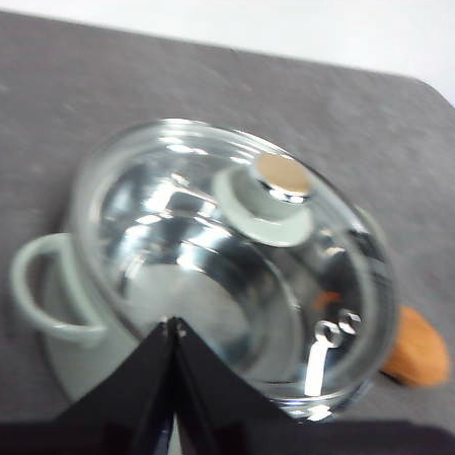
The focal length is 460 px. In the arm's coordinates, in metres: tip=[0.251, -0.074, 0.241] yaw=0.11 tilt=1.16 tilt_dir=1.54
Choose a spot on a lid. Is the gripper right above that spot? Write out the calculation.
Lid: at (202, 225)
Spot straight below the gripper: below the picture
Error right in the picture ≈ 0.074 m
Error up in the picture ≈ 0.221 m
Picture right, in the arm's axes = (cos(yaw), sin(yaw)) = (cos(0.11), sin(0.11)) = (0.994, 0.110)
Picture up, in the arm's axes = (-sin(yaw), cos(yaw)) = (-0.110, 0.994)
Move = error right × picture right + error up × picture up = 0.074 × (0.994, 0.110) + 0.221 × (-0.110, 0.994) = (0.049, 0.228) m
Target = tip + move = (0.251, -0.074) + (0.049, 0.228) = (0.300, 0.154) m
Distance to move = √(0.049² + 0.228²) = 0.233 m
Lined up (within 0.02 m)? 0.233 ≥ 0.02, so no
